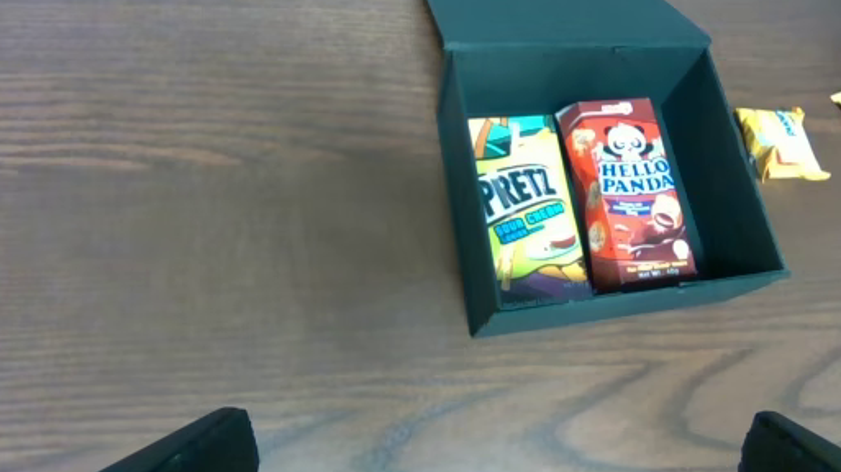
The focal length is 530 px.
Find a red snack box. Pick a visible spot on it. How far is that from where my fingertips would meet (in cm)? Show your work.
Where the fingertips would meet: at (489, 440), depth ≈ 9.5 cm
Red snack box: at (641, 253), depth ≈ 36.2 cm
Ahead = object depth - fingertip depth = 36.2 - 9.5 = 26.7 cm
Right of the fingertips ≈ 10.1 cm
Down from the fingertips ≈ -3.3 cm
Straight-line distance = sqrt(ahead^2 + right^2 + down^2) = sqrt(26.7^2 + 10.1^2 + (-3.3)^2) = 28.7 cm
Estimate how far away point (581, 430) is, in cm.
36.4
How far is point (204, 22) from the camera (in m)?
0.413
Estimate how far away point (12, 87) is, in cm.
36.8
